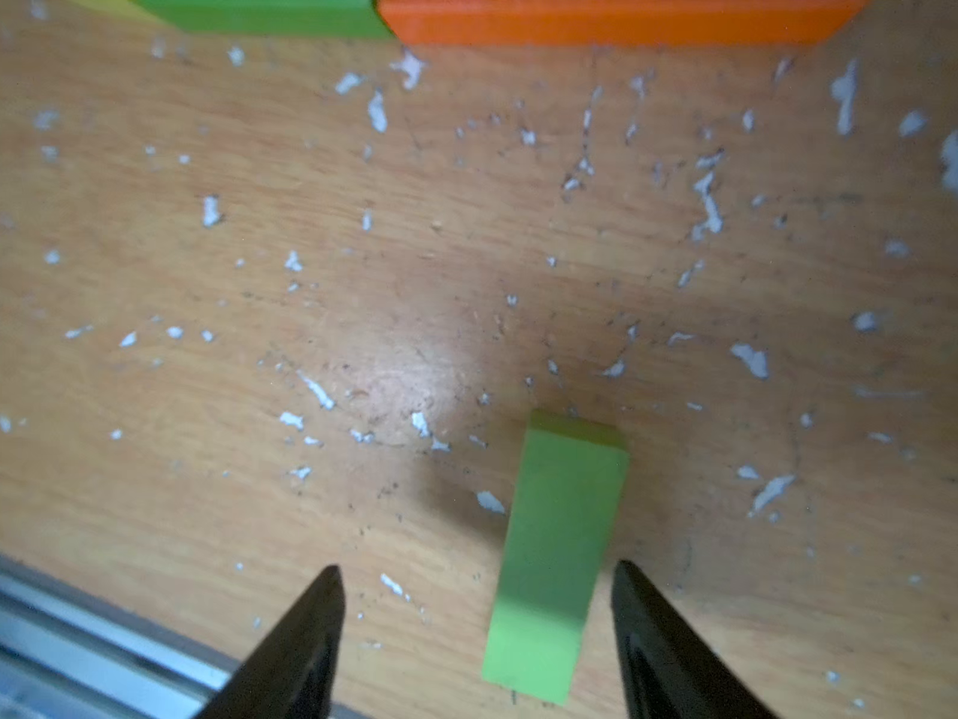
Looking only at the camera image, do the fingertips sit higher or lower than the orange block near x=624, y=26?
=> In the camera image, the fingertips appear lower than the orange block near x=624, y=26.
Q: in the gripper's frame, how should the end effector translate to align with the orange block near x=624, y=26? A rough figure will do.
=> I'd say 3 cm right and 11 cm up.
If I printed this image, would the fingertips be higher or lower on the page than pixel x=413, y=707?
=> The fingertips are higher in the image.
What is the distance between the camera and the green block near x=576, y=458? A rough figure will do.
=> It's about 10 cm away.
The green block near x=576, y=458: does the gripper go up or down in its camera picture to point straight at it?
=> Direction: up.
